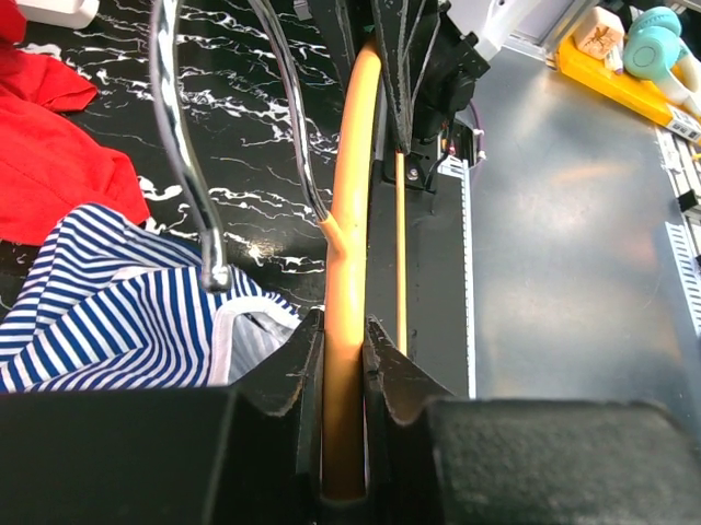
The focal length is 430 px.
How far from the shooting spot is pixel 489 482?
37 mm

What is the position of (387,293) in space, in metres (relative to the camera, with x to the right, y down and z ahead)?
(0.037, 0.029, 0.451)

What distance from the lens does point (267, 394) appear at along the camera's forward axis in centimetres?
7.7

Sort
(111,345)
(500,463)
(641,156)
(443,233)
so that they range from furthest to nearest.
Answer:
(641,156), (443,233), (111,345), (500,463)

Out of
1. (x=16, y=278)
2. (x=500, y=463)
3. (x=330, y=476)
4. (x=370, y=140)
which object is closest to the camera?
(x=500, y=463)

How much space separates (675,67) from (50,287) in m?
1.041

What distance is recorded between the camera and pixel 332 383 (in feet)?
0.359

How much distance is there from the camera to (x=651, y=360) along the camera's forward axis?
519 mm

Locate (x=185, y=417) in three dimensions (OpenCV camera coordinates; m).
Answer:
(-0.013, 0.012, 0.033)

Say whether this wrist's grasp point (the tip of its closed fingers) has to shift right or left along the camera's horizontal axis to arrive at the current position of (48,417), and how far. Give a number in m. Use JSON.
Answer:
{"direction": "left", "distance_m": 0.021}

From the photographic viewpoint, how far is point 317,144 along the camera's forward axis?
0.512 metres

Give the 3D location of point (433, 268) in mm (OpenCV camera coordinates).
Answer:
(91, 2, 480)

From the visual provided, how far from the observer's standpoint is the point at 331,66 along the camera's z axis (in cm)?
57.7

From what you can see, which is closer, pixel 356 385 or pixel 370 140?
pixel 356 385

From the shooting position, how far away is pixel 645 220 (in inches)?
24.88

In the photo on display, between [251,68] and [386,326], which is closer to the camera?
[386,326]

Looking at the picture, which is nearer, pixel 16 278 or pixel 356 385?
pixel 356 385

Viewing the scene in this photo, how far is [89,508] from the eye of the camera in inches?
1.12

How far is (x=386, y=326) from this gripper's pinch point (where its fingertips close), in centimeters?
29.1

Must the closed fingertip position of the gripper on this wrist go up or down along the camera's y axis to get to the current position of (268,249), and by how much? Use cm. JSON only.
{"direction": "up", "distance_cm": 3.6}

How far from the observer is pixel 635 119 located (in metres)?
0.745

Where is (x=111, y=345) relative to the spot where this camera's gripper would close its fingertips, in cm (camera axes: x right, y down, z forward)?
(-17.6, 3.9, 16.3)

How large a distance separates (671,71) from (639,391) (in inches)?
25.52

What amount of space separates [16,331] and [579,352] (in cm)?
54.8

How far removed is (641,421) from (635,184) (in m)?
0.772

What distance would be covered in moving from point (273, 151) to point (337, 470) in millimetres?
434

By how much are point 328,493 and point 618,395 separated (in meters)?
0.497
